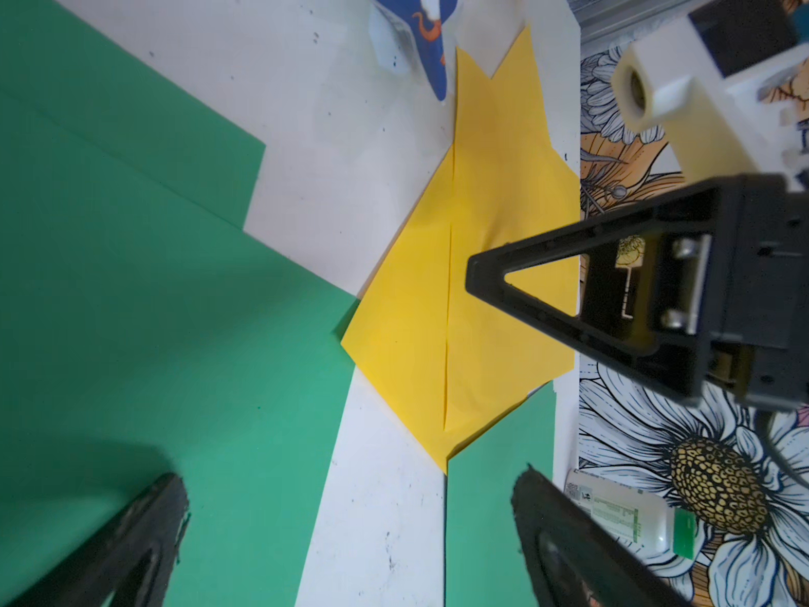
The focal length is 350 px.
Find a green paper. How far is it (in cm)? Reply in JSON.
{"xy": [23, 46], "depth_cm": 7.3}
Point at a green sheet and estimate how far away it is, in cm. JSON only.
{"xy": [489, 585], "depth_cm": 25.1}
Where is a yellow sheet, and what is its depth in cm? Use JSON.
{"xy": [448, 358], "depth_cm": 20.0}
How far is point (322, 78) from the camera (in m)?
0.13
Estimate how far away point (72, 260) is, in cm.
8.0
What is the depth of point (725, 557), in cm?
41.2
